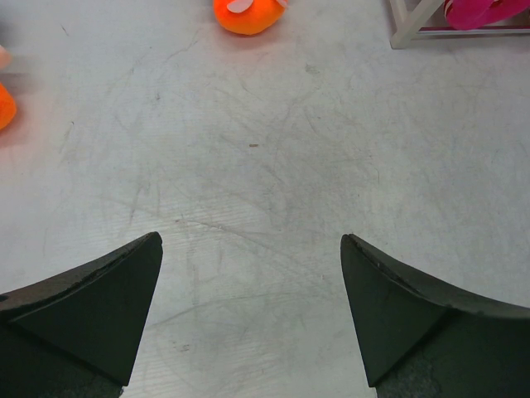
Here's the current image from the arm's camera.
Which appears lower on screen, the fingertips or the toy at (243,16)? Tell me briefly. In the picture, the fingertips appear lower than the toy at (243,16).
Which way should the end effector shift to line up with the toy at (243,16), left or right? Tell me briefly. Looks like left.
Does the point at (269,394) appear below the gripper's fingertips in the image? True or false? True.
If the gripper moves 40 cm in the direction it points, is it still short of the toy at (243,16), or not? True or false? false
